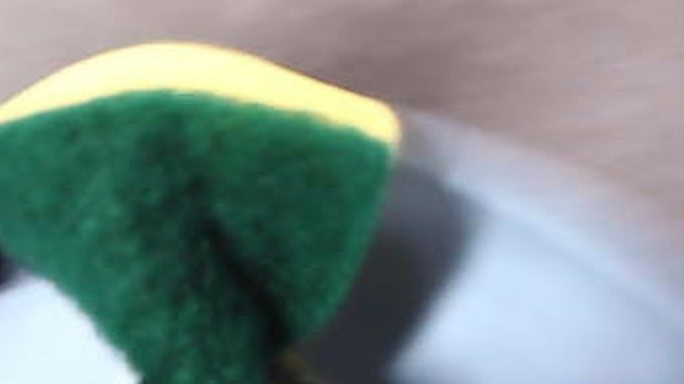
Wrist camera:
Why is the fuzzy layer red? The fuzzy layer is green, not red.
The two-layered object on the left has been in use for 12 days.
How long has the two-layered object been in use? 12 days
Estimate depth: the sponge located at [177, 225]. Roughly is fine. Roughly 10 centimeters.
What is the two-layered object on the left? A sponge
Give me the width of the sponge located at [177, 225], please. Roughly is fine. Roughly 5 centimeters.
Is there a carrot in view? No, there is no carrot in view.
